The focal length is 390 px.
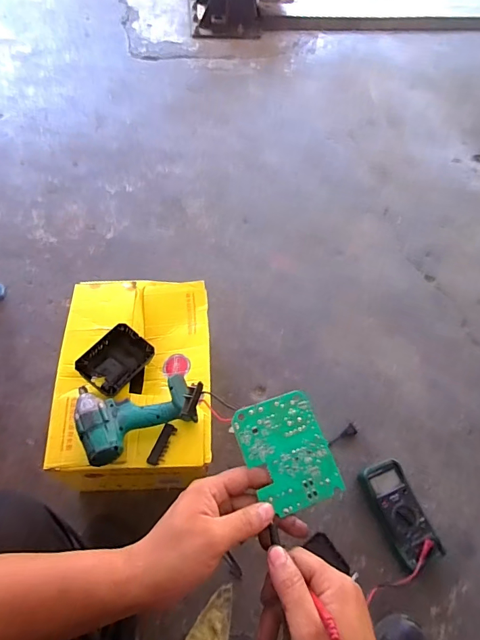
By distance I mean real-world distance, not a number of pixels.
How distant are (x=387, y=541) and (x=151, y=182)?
1224 mm

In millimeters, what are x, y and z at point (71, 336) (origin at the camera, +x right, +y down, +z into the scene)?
(-332, 33, 777)

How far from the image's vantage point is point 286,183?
1.391m

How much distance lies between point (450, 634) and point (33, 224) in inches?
56.94

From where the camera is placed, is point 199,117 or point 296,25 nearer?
point 199,117

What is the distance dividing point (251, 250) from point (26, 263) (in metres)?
0.654

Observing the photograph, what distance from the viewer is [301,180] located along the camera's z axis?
1.405 m

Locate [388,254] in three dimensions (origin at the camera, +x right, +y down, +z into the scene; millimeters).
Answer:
(467, -207, 1241)

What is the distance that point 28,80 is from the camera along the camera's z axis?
63.57 inches

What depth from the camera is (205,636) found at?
71.7cm

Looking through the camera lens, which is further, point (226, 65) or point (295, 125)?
point (226, 65)

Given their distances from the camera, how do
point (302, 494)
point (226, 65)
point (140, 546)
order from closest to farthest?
point (140, 546) < point (302, 494) < point (226, 65)

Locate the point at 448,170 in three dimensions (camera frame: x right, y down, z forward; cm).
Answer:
(77.9, -55.7, 147.5)

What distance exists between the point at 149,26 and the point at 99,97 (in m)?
0.678

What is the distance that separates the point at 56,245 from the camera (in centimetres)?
118.5

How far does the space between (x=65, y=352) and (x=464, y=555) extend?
902 mm

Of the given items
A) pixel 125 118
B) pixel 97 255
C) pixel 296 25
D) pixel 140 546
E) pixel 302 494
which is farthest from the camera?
pixel 296 25

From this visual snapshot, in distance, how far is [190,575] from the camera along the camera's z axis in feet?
0.977

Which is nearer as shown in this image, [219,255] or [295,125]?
[219,255]

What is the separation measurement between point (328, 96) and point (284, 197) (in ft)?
2.345

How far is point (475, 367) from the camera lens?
1011 mm

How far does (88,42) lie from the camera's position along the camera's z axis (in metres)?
1.814

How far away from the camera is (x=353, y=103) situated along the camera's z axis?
5.531ft
